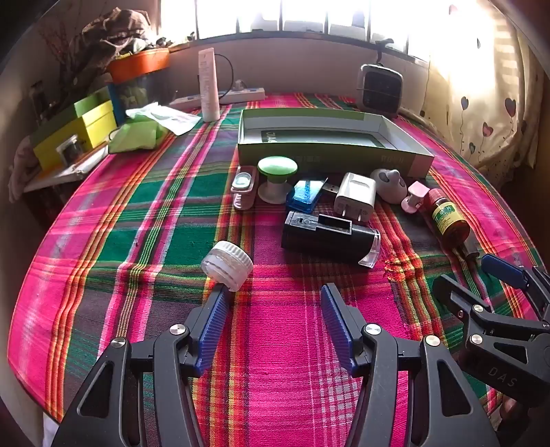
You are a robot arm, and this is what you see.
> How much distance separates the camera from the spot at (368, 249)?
12.7 centimeters
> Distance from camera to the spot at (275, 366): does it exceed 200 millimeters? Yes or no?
no
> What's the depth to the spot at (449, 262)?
13.6 centimeters
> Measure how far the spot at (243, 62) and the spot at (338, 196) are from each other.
63.6 centimeters
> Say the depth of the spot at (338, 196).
16.3 centimeters
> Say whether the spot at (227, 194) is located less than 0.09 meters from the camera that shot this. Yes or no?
no
